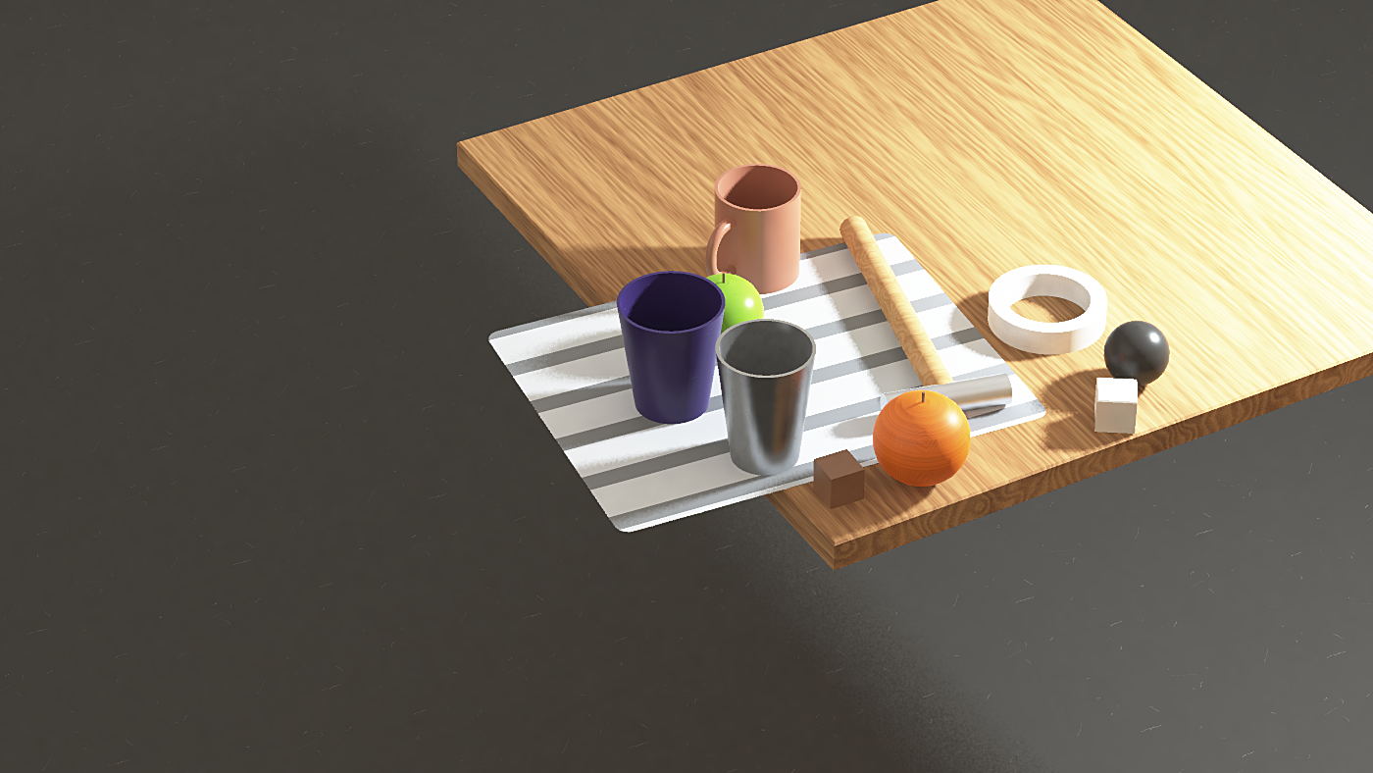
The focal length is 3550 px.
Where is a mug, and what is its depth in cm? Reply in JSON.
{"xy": [756, 227], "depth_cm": 313.8}
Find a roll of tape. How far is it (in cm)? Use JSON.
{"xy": [1041, 332], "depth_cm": 309.2}
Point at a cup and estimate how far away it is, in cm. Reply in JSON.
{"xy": [671, 342], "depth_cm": 296.0}
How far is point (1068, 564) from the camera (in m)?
3.979
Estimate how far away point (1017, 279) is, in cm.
315.7
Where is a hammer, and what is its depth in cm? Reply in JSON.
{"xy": [915, 332], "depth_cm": 308.9}
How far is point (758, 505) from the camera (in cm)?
406.8
